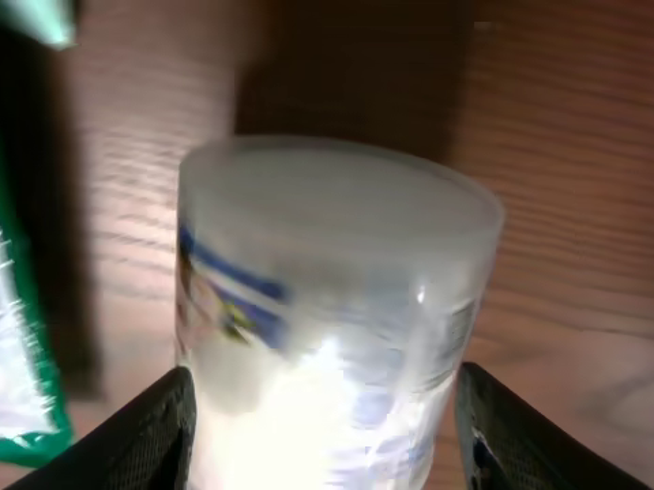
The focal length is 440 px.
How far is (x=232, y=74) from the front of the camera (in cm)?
12.7

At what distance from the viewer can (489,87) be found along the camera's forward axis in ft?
0.451

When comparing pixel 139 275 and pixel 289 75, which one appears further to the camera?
pixel 139 275

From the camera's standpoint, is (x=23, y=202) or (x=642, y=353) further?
(x=642, y=353)

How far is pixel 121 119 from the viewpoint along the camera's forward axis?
12.9 cm

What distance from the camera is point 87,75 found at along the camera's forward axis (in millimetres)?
123

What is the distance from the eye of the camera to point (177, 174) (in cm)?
13.9

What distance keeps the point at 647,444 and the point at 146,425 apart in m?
0.267

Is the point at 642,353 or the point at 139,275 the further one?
the point at 642,353

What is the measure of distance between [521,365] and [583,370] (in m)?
0.032

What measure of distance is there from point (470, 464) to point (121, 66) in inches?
5.20

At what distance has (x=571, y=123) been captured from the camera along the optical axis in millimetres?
146

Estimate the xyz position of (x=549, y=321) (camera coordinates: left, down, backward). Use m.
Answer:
(-0.093, 0.032, -0.186)

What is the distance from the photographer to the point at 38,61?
0.120 metres

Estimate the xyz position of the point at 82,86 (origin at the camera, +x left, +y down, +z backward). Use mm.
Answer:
(70, -46, -124)

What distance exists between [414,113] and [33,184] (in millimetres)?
121

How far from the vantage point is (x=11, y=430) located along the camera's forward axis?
15.1 centimetres
